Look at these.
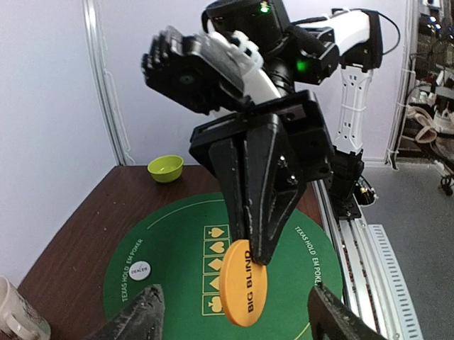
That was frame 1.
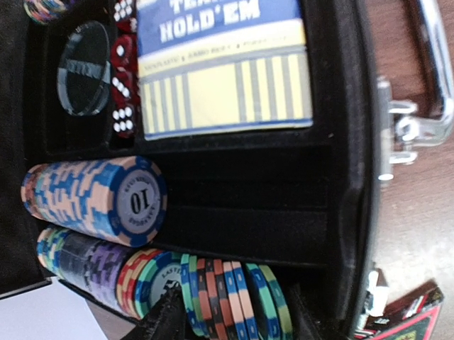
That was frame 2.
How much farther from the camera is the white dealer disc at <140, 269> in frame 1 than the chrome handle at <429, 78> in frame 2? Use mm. 368 mm
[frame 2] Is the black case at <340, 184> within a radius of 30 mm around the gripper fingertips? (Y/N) N
